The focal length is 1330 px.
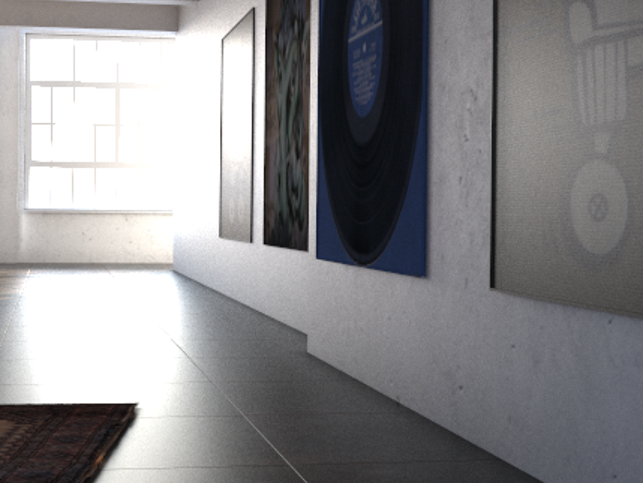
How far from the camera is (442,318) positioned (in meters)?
5.34

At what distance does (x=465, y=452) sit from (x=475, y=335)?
44cm

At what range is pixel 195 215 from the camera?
16594 millimetres

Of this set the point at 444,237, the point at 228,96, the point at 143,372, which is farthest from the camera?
the point at 228,96

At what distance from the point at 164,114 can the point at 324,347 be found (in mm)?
15020

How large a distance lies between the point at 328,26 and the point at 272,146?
3384 mm

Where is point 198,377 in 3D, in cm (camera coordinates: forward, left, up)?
(684, 63, -70)

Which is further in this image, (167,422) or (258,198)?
(258,198)

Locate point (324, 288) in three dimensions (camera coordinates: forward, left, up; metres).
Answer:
(7.65, -0.02, -0.27)

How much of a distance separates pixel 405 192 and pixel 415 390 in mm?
868

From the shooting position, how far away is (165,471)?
434 cm

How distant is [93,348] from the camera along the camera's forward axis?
819 centimetres

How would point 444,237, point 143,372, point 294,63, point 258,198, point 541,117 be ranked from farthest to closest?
1. point 258,198
2. point 294,63
3. point 143,372
4. point 444,237
5. point 541,117

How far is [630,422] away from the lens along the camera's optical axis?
11.9 ft

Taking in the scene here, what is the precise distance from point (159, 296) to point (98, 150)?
356 inches

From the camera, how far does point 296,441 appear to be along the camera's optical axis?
494cm

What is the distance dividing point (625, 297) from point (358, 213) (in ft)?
10.5

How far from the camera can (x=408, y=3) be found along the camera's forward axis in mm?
5835

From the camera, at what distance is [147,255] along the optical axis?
72.3ft

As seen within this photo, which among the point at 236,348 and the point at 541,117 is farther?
the point at 236,348

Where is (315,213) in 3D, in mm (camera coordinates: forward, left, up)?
(7920, 37, 166)

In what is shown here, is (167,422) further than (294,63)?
No

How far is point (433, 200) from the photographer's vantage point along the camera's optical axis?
5.47 metres
